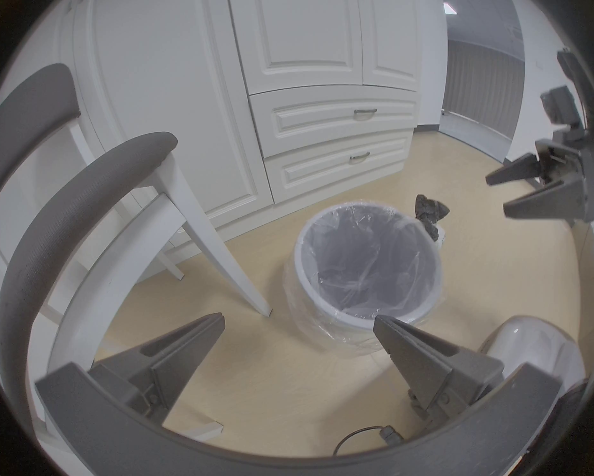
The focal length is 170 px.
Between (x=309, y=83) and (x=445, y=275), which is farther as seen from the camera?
(x=445, y=275)

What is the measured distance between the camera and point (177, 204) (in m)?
0.145

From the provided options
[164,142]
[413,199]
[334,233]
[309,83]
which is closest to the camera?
[164,142]

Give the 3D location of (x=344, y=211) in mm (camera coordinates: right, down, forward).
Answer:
(90, -50, 305)

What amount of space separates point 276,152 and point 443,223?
0.693 metres

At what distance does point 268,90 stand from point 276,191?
0.323 meters

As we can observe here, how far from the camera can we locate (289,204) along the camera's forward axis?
0.649m

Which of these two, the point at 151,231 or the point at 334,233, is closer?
the point at 151,231

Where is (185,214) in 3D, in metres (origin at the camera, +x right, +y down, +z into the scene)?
(-0.120, -0.025, 0.157)

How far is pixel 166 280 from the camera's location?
1.728 ft

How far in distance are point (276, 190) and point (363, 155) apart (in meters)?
0.392

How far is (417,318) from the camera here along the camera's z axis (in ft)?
0.516

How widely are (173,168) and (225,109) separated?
0.333 meters

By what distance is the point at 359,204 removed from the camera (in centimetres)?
30.4

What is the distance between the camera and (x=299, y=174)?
0.567 metres

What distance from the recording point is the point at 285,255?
1.791 ft

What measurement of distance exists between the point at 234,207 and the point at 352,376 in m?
0.587

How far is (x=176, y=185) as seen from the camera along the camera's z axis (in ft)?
0.456

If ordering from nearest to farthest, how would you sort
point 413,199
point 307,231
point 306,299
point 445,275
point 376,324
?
point 376,324 → point 306,299 → point 307,231 → point 445,275 → point 413,199

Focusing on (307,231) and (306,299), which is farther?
(307,231)

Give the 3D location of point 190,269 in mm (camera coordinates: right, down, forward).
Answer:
(-403, 119, 553)

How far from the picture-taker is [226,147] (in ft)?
1.314

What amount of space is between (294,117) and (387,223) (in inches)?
15.36
